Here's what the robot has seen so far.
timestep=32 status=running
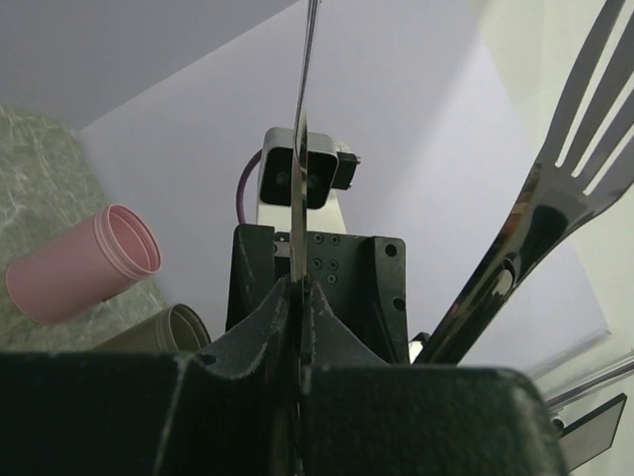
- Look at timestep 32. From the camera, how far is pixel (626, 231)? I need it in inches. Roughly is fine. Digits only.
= 37
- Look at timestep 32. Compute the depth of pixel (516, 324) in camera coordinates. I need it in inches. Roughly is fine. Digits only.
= 37
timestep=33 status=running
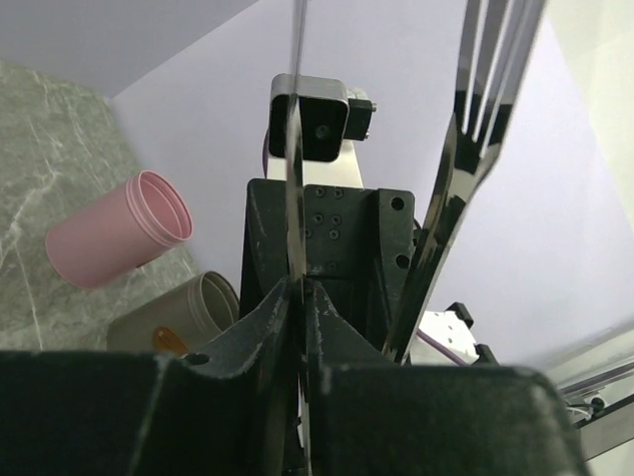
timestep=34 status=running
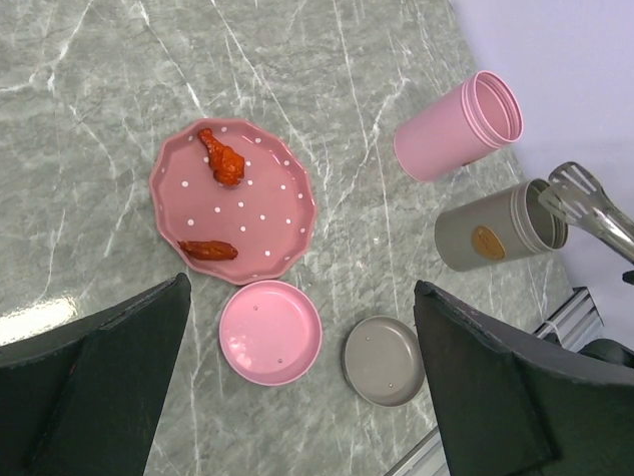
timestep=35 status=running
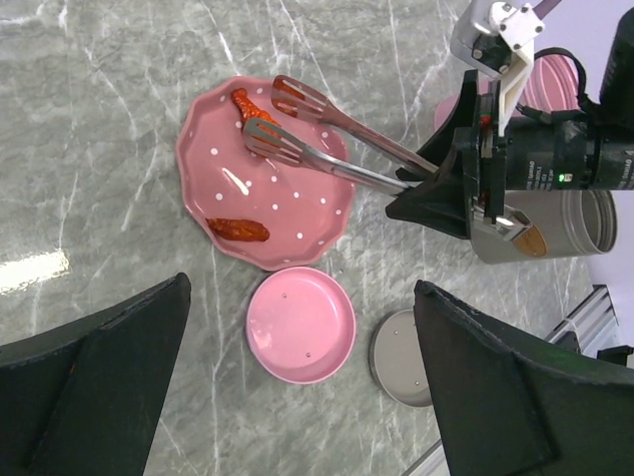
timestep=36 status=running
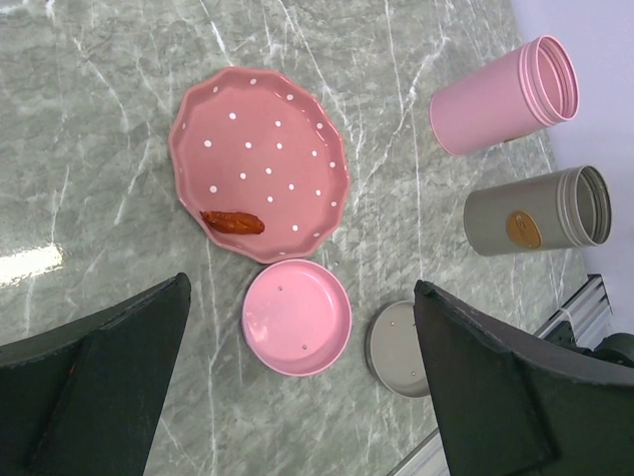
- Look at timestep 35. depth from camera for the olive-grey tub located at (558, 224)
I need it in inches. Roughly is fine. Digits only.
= 19
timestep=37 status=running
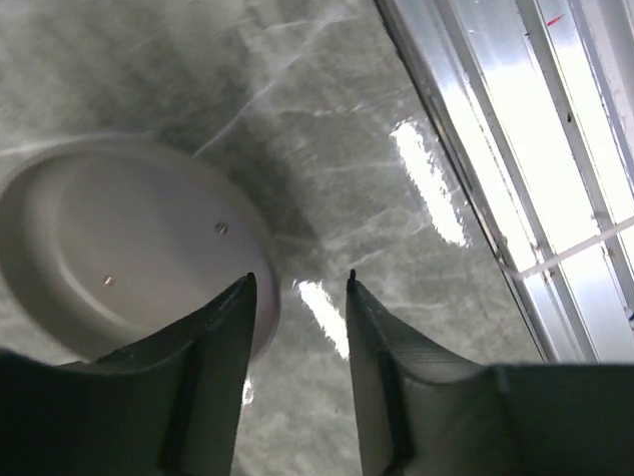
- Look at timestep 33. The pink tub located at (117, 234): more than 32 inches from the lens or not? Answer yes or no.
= no
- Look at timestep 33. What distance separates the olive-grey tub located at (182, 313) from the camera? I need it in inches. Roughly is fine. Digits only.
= 20
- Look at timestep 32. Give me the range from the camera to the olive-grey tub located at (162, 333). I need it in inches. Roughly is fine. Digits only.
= 19
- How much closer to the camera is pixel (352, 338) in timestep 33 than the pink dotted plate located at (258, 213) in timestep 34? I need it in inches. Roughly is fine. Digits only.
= 15
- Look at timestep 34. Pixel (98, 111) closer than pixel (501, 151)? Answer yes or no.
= yes
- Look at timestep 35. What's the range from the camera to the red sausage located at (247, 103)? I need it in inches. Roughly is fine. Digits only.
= 15
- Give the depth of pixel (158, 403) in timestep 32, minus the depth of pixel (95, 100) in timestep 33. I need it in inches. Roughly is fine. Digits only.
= -30
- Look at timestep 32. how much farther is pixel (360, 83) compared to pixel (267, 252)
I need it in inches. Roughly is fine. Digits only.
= 26
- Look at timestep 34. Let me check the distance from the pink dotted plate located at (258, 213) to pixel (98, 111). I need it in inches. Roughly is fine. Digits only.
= 8
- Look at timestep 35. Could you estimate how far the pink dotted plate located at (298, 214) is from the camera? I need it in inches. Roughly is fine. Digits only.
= 16
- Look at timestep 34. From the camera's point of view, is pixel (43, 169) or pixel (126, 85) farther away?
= pixel (126, 85)
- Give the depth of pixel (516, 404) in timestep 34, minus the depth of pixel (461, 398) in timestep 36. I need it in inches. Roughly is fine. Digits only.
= -1
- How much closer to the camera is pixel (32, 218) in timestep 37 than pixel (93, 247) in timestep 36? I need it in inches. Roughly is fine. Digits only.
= 6
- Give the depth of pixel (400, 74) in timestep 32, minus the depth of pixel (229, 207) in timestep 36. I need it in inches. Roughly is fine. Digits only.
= 19
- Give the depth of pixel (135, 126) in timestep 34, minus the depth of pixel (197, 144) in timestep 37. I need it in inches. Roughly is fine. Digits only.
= 10
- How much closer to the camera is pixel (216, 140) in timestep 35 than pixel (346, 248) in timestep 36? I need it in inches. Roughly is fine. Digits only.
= 3
